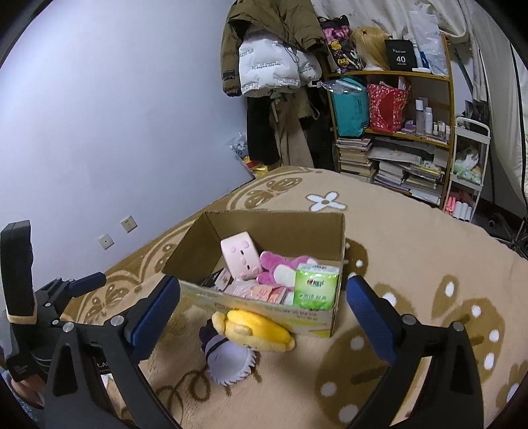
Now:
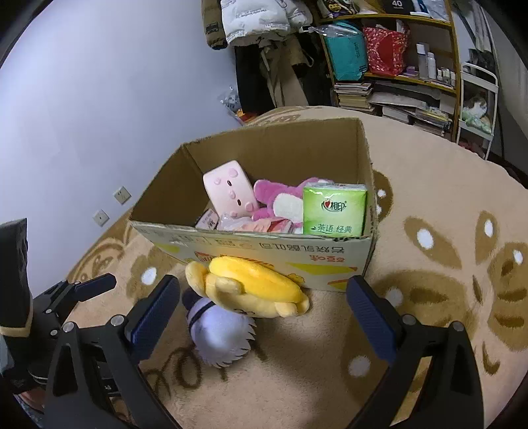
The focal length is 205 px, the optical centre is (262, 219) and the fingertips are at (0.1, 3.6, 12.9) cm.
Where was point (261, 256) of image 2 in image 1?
[264, 312]
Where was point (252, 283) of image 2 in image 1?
[257, 329]
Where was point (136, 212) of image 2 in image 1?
[167, 266]
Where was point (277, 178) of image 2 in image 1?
[278, 250]
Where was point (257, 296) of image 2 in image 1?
[259, 337]
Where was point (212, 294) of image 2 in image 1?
[229, 334]
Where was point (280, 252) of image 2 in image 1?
[277, 312]
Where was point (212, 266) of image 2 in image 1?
[230, 316]
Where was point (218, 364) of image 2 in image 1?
[225, 382]
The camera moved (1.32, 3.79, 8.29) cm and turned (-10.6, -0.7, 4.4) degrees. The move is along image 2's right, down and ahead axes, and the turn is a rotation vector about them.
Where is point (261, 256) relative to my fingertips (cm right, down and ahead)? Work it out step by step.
Same point in image 1: (264, 312)
Lens distortion: too large to triangulate
Depth ≈ 15.6 cm
Right of the camera = (x − centre x) × depth ÷ focal length = (261 − 262) × 15.6 ÷ 205 = -0.1 cm
Down from the camera = (y − centre y) × depth ÷ focal length = (256 − 219) × 15.6 ÷ 205 = 2.8 cm
Offset = (right, down, depth) − fingertips = (-0.1, 2.8, 15.6) − (0.1, 3.6, 12.9) = (-0.2, -0.8, 2.7) cm
Between the fingers? no
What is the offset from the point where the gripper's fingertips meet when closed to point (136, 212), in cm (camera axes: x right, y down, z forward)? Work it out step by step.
Same point in image 1: (167, 266)
Lens distortion: too large to triangulate
Depth ≈ 21.0 cm
Right of the camera ≈ -15.0 cm
Down from the camera ≈ -0.8 cm
Offset = (right, down, depth) − fingertips = (-15.0, -0.8, 21.0) − (0.1, 3.6, 12.9) = (-15.1, -4.4, 8.1) cm
Between the fingers? no
